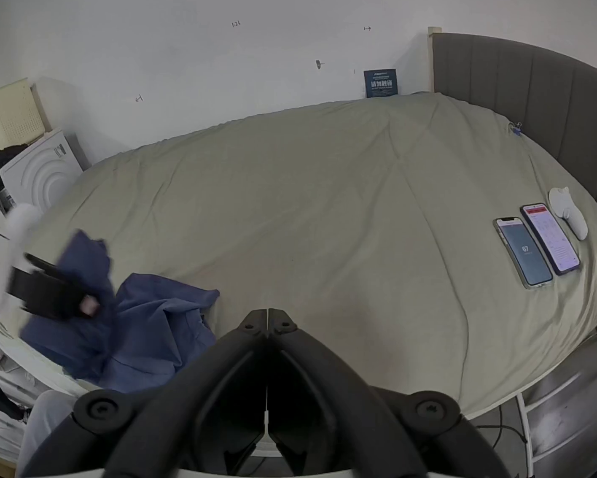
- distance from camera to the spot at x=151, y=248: 426 mm.
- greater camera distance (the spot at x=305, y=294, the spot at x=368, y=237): The spot at x=368, y=237.
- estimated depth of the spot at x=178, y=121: 1079 mm.
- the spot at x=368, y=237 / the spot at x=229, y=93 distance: 1060 mm.
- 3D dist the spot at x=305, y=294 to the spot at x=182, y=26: 1273 mm.
